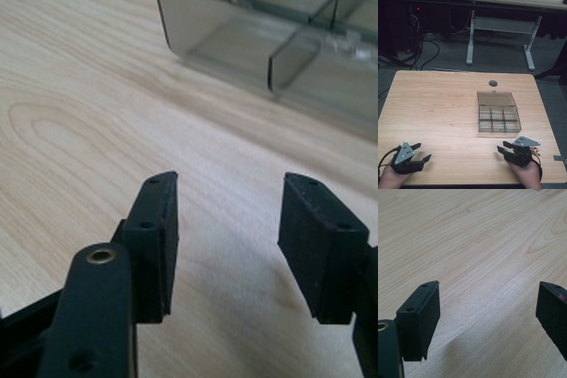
Q1. how far away is point <301, 282> from the camera in this shot
A1. The depth is 8.3 centimetres.

Q2. Need the farther of the wooden tabletop at <26, 142> and point <172, 347> from the camera.
A2. The wooden tabletop at <26, 142> is more distant.

Q3. From the camera, how far is point <309, 290>?
A3. About 7.8 centimetres.

Q4. From this vantage point, how far off is point <315, 54>?
A4. I'd say 17.5 centimetres.

Q5. Who's farther from the camera here, point <364, 178> or point <41, 155>?
A5. That's point <41, 155>.

Q6. Distance of point <10, 277> from the lens?
A6. Its depth is about 12.7 centimetres.

Q7. Measure the wooden tabletop at <26, 142> to point <315, 54>, straight line.
A7. That's roughly 15.2 centimetres.

